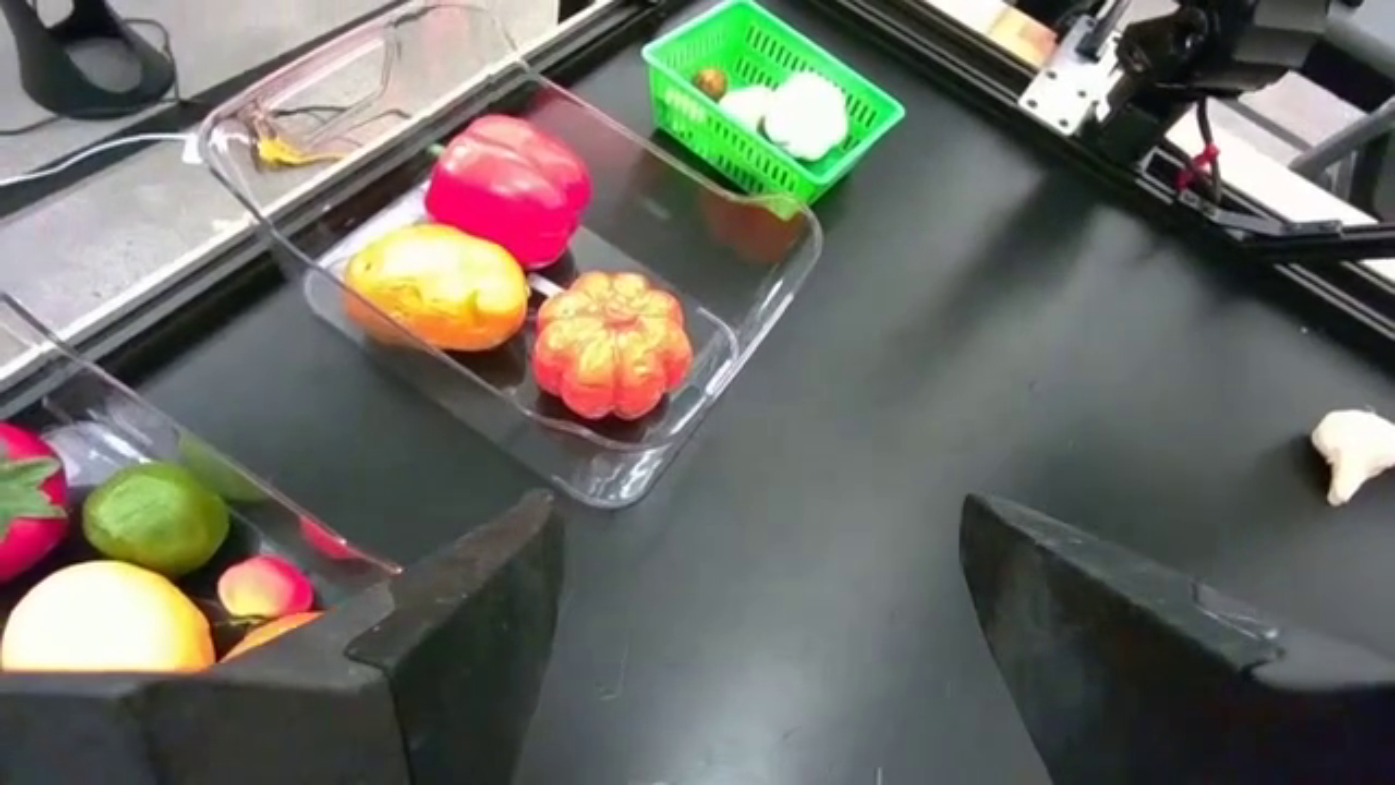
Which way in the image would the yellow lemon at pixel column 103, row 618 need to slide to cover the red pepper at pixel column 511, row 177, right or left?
Right.
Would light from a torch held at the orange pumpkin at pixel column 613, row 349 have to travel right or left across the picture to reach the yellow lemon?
Left.
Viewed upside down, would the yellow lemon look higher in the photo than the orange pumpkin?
Yes.
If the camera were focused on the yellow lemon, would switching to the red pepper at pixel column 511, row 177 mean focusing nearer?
No.
